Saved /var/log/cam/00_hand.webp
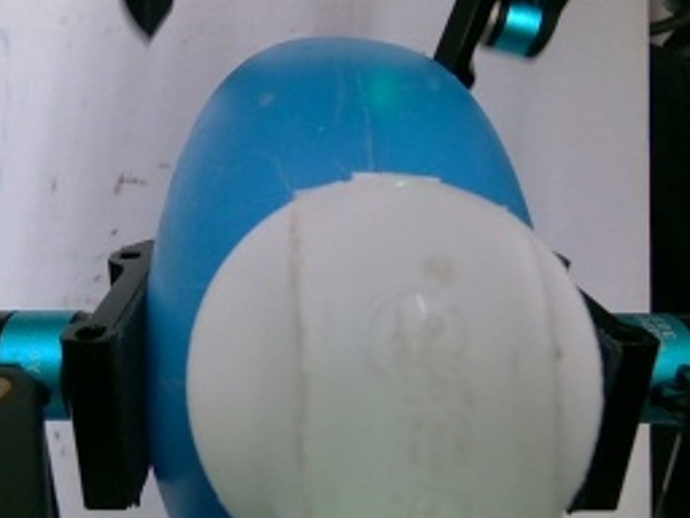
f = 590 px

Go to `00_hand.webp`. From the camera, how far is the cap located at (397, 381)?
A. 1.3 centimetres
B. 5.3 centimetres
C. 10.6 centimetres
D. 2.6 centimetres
B
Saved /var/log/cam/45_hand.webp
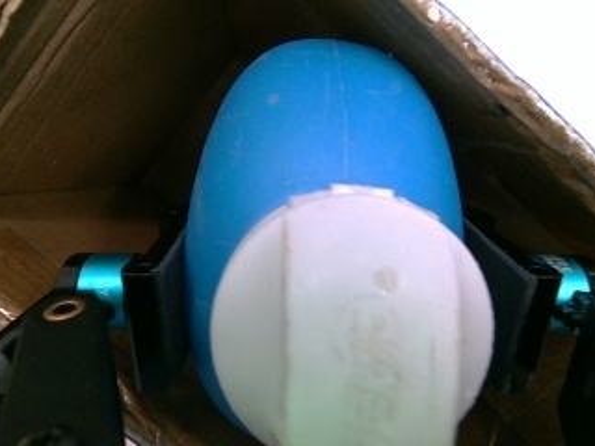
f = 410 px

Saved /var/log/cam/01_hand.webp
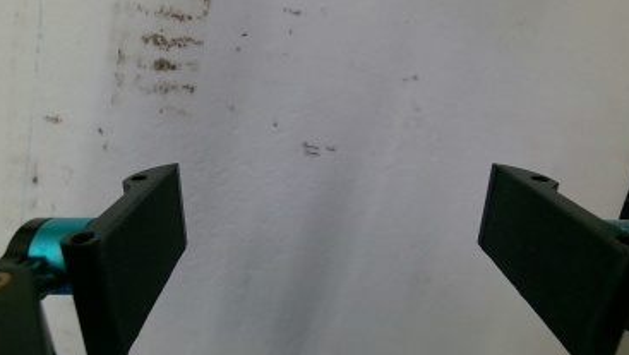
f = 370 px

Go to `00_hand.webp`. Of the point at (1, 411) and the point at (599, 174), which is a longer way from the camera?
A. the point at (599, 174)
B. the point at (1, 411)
A
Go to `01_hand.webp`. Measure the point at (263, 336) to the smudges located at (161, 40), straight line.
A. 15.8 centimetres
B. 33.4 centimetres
A
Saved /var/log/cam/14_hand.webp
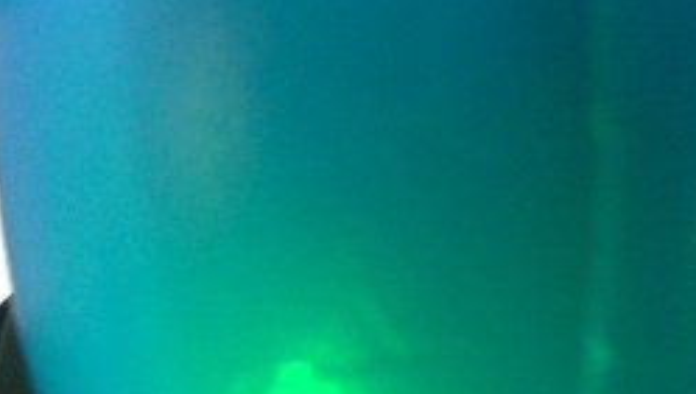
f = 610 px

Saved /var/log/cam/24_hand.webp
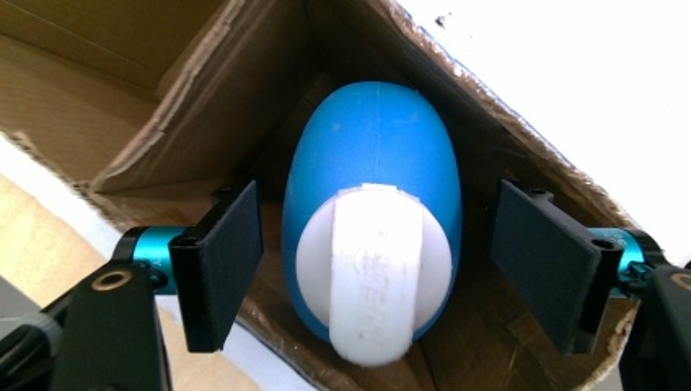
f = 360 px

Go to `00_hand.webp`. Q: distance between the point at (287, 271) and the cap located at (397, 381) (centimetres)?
1.6 centimetres
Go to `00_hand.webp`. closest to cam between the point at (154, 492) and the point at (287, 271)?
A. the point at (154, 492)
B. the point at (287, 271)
B
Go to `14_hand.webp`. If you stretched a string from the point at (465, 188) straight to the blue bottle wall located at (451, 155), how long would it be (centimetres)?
0.3 centimetres
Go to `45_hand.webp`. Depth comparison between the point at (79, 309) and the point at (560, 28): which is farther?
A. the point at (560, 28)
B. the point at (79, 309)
A
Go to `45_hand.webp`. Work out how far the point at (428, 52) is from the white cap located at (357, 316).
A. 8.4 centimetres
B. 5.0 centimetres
B
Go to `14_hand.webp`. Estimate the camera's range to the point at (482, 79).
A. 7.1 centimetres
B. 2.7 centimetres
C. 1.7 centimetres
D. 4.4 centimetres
D
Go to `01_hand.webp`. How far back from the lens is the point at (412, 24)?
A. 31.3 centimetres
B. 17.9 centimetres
B
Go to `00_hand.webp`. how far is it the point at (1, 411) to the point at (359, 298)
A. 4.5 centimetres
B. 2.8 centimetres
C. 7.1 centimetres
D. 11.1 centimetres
A
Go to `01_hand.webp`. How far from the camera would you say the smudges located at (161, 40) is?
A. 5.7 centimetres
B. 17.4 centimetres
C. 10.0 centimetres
B
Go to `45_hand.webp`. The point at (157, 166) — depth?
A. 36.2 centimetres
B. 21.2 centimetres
B
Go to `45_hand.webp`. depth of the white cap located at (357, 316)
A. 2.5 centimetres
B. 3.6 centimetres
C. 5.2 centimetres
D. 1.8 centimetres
C
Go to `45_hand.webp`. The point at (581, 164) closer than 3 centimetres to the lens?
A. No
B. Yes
A
